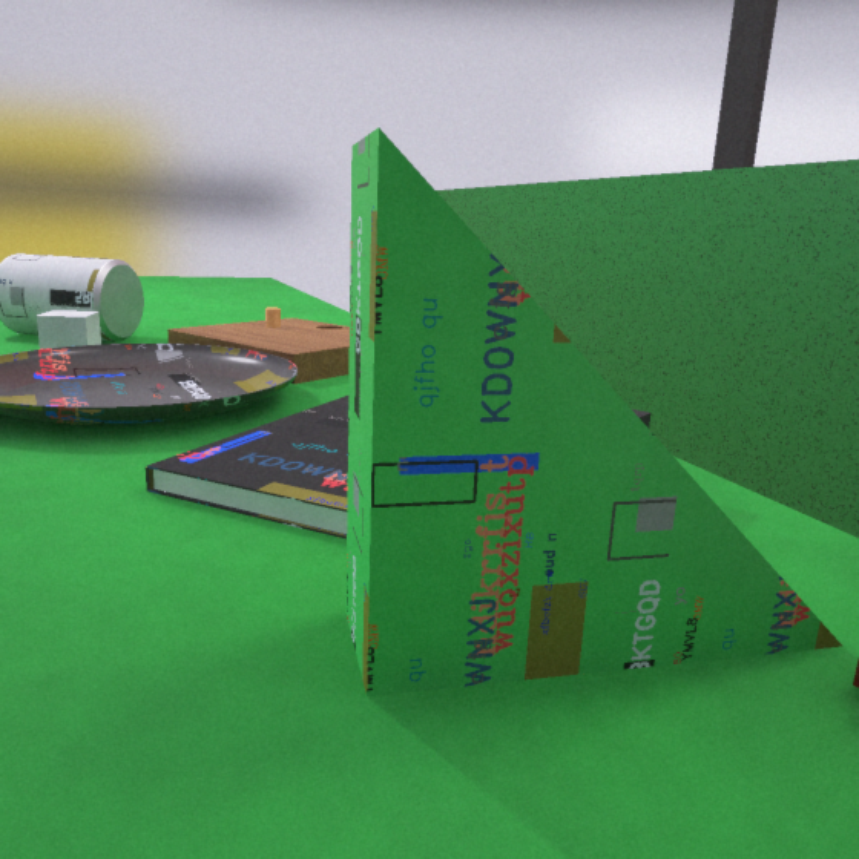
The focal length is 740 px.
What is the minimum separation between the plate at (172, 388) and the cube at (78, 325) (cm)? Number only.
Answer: 3.6
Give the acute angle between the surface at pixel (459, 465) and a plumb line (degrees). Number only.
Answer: 0
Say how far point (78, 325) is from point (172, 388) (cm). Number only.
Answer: 14.3
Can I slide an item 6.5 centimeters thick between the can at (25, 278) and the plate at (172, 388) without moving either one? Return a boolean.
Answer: True
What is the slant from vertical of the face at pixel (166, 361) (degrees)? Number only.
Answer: 65
